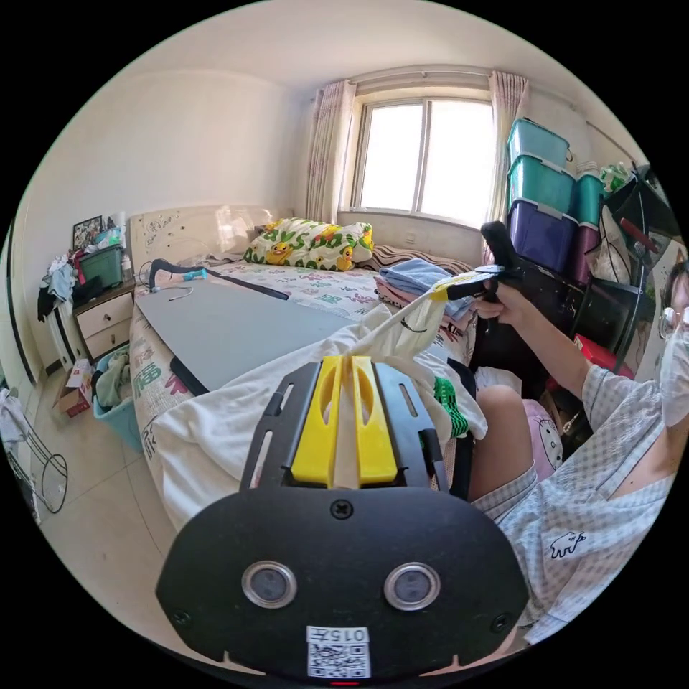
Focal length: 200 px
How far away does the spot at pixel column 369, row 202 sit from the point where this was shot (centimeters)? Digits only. 231.1
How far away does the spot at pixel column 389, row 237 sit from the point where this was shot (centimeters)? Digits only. 212.8
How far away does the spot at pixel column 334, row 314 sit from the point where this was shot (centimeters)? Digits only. 77.8
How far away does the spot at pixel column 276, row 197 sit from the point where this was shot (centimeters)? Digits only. 241.5
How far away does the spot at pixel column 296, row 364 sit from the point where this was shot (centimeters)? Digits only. 47.9
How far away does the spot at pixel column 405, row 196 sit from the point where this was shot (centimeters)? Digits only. 202.4
